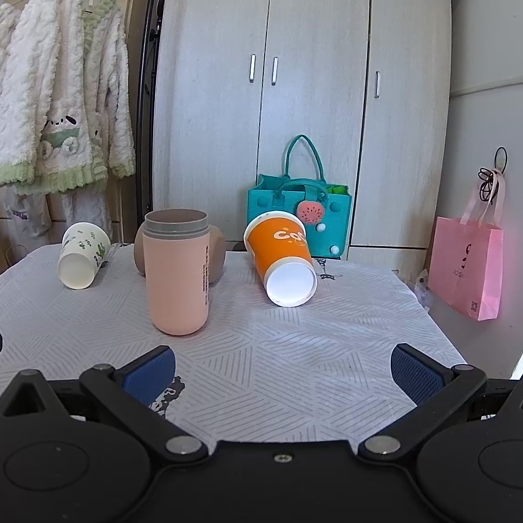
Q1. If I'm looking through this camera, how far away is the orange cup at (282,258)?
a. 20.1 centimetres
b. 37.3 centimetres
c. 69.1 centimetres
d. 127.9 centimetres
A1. b

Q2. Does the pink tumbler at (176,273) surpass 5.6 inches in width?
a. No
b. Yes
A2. a

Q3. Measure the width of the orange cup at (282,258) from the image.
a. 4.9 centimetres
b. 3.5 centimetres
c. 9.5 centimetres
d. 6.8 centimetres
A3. d

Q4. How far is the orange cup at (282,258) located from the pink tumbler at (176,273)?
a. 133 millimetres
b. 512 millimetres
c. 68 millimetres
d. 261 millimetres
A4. a

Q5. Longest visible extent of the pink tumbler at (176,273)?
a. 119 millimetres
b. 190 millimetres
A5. a

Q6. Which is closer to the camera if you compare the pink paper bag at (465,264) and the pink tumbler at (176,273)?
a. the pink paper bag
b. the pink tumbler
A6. b

